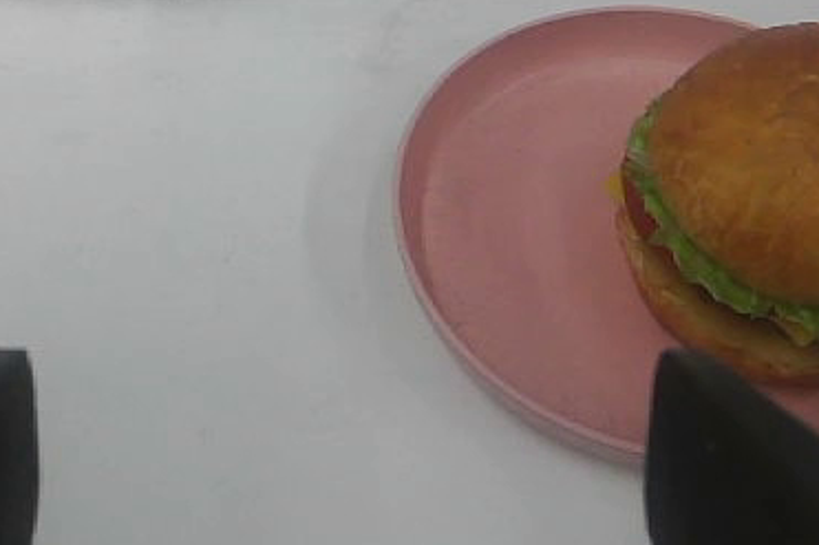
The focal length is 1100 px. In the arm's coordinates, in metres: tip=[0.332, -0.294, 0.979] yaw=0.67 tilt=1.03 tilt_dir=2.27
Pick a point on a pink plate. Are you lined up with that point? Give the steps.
Pink plate: pixel (522, 204)
Spot straight below the gripper: below the picture
Offset right in the picture: about 0.066 m
Offset up in the picture: about 0.201 m
Picture right, in the arm's axes = (cos(yaw), sin(yaw)) = (cos(0.67), sin(0.67)) = (0.784, 0.621)
Picture up, in the arm's axes = (-sin(yaw), cos(yaw)) = (-0.621, 0.784)
Move = offset right * picture right + offset up * picture up = 0.066 * (0.784, 0.621) + 0.201 * (-0.621, 0.784) = (-0.073, 0.199) m
Goal = tip + move = (0.332, -0.294) + (-0.073, 0.199) = (0.259, -0.095) m
Distance to move = sqrt((-0.073)^2 + 0.199^2) = 0.212 m
Lined up (within 0.02 m)? 0.212 >= 0.02, so no
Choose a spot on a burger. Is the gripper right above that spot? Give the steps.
Burger: pixel (811, 195)
Spot straight below the gripper: below the picture
Offset right in the picture: about 0.135 m
Offset up in the picture: about 0.139 m
Picture right, in the arm's axes = (cos(yaw), sin(yaw)) = (cos(0.67), sin(0.67)) = (0.784, 0.621)
Picture up, in the arm's axes = (-sin(yaw), cos(yaw)) = (-0.621, 0.784)
Move = offset right * picture right + offset up * picture up = 0.135 * (0.784, 0.621) + 0.139 * (-0.621, 0.784) = (0.020, 0.193) m
Goal = tip + move = (0.332, -0.294) + (0.020, 0.193) = (0.352, -0.101) m
Distance to move = sqrt(0.020^2 + 0.193^2) = 0.194 m
Lined up (within 0.02 m)? 0.194 >= 0.02, so no
